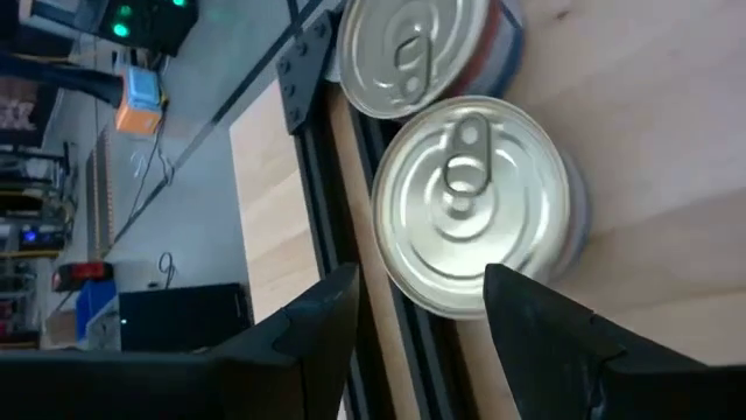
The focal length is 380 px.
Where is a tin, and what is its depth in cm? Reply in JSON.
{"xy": [480, 202], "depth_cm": 14.6}
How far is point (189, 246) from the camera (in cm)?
239.8
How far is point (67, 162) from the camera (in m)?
5.06
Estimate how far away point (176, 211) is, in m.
2.58
